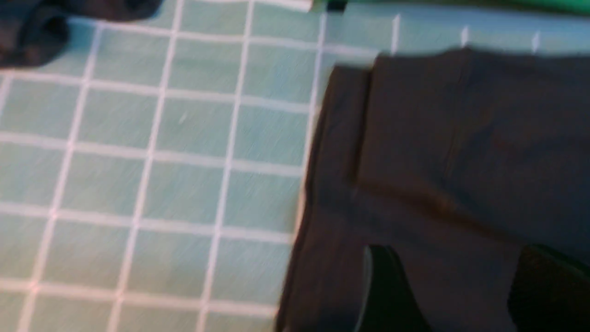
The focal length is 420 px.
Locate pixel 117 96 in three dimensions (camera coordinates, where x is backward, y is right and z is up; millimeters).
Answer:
(-260, -111, 47)

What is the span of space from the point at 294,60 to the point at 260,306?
0.498ft

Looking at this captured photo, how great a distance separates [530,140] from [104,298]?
26.9 cm

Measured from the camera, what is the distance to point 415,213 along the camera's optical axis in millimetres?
245

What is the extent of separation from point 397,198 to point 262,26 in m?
0.139

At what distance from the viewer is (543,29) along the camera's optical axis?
0.885ft

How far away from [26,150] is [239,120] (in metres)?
0.130

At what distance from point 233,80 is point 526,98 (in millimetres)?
185

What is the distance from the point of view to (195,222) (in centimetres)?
24.6

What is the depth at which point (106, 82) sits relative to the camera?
0.262 m

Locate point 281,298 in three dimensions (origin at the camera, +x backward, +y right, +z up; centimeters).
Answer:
(-23.8, -0.9, -7.3)

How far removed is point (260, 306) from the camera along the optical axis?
0.237 metres

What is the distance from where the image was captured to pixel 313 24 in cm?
27.0

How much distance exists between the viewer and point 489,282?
238 millimetres

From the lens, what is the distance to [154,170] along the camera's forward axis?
0.251m

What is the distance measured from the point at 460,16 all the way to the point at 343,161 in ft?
0.403

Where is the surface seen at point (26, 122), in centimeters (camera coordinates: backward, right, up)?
(-25.7, -16.6, 3.0)

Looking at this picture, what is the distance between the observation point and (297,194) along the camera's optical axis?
249 millimetres
